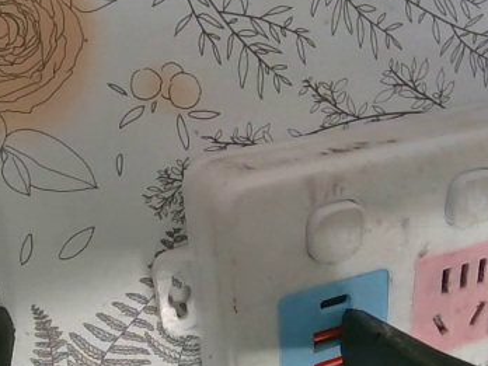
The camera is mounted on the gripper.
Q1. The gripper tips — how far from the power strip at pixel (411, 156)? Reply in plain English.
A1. The gap between the jaw tips and the power strip at pixel (411, 156) is about 7.4cm.

